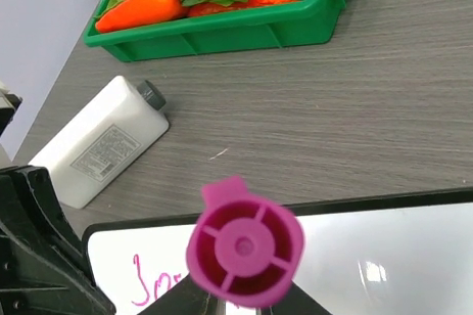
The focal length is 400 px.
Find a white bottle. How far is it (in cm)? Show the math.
Location: (114, 129)
Endpoints: (78, 112), (127, 166)
Apparent size = √((127 - 78)² + (166 - 112)²) = 73 px
Real size ≈ 8.1 cm
Distance = focal length × real size / apparent size = 400 × 8.1 / 73 = 44.4 cm
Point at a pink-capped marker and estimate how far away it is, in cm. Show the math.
Location: (245, 244)
Endpoints: (222, 298), (261, 197)
Apparent size = √((261 - 222)² + (298 - 197)²) = 108 px
Real size ≈ 1.7 cm
Distance = focal length × real size / apparent size = 400 × 1.7 / 108 = 6.3 cm
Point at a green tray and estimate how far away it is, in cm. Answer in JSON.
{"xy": [306, 21], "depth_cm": 37.9}
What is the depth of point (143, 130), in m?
0.46
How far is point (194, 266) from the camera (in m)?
0.07
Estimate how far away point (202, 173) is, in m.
0.43
